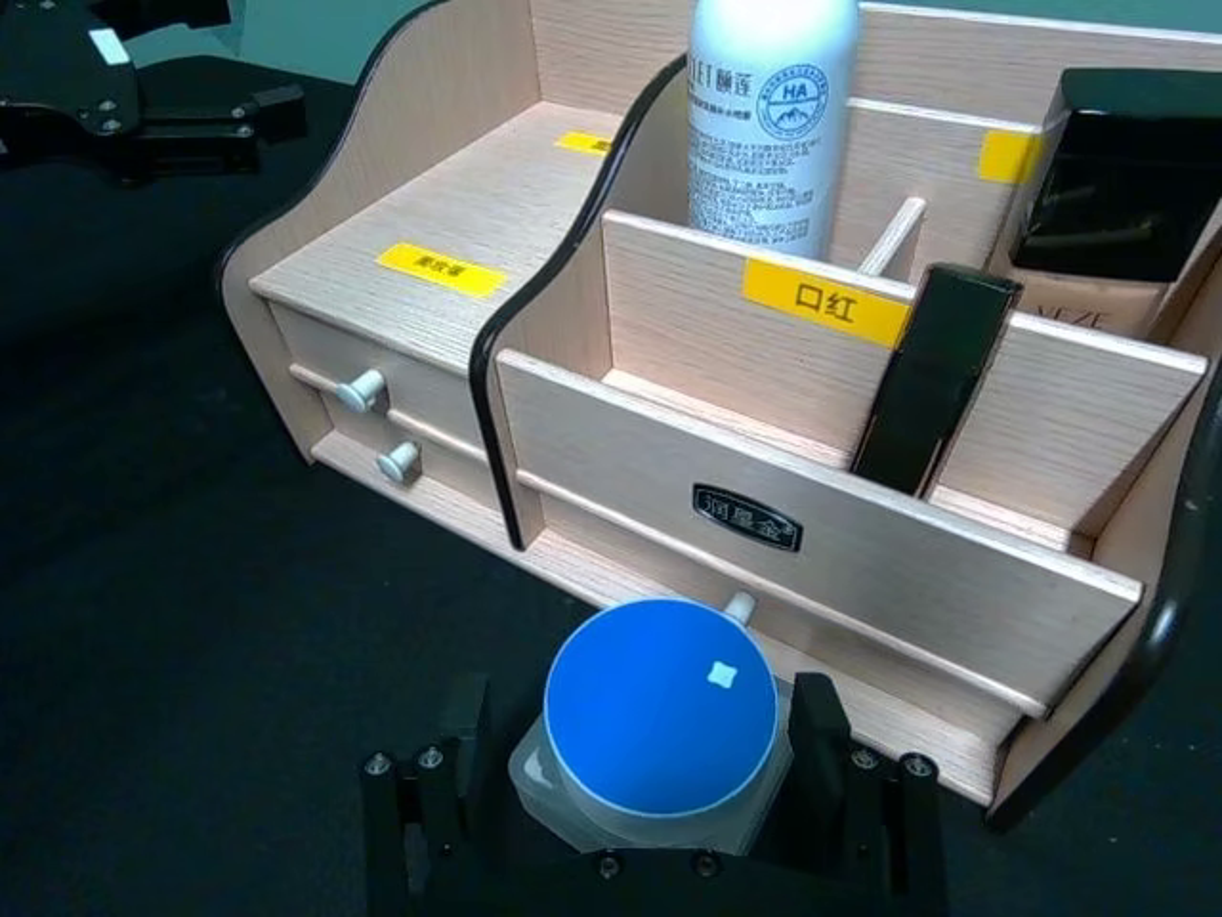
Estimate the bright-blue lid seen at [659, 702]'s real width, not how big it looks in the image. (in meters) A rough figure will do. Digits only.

0.05

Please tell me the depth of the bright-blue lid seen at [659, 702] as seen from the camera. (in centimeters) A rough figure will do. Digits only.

17

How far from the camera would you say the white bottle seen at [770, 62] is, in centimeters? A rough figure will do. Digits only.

18

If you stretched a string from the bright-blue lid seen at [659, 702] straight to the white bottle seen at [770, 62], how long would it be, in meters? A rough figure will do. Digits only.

0.15

